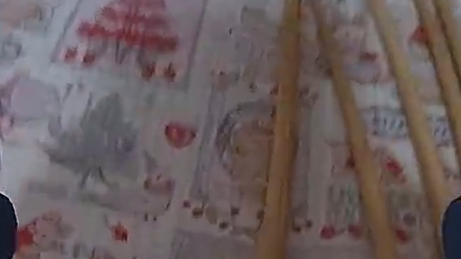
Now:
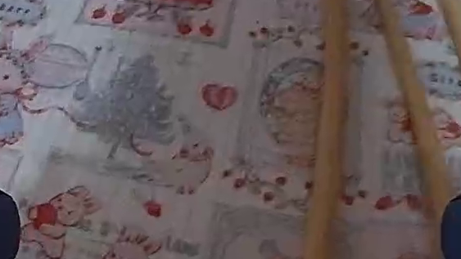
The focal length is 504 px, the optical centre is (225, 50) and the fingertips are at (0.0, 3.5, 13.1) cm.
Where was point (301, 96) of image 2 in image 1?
[254, 135]
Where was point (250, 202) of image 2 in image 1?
[207, 229]
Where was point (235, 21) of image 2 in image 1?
[195, 65]
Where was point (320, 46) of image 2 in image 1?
[273, 90]
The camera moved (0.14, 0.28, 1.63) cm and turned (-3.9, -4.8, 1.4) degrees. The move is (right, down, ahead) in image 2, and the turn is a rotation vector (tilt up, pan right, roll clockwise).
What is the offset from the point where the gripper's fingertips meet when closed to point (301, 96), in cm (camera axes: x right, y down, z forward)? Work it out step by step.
Match in image 1: (254, 135)
Lens distortion: small
With the camera's turn undone = (254, 135) rotated by (3.9, 4.8, -1.4) degrees = (298, 99)
Shift in x = 298 - 301 = -3 px, too small to triangulate
Depth by eye ≈ 15.5 cm
Right of the camera = (x - centre x) · depth / focal length = (301 - 225) · 15.5 / 504 = 2.3 cm
Down from the camera = (y - centre y) · depth / focal length = (96 - 50) · 15.5 / 504 = 1.4 cm
Offset = (right, down, depth) - fingertips = (2.3, 1.4, 15.5) - (0.0, 3.5, 13.1) = (2.3, -2.1, 2.4) cm
Between the fingers? no
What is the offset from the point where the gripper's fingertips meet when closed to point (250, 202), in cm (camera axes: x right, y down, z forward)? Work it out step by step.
Match in image 1: (207, 229)
Lens distortion: too large to triangulate
Depth by eye ≈ 13.4 cm
Right of the camera ≈ 0.7 cm
Down from the camera ≈ 4.2 cm
Offset = (right, down, depth) - fingertips = (0.7, 4.2, 13.4) - (0.0, 3.5, 13.1) = (0.7, 0.7, 0.3) cm
Between the fingers? yes
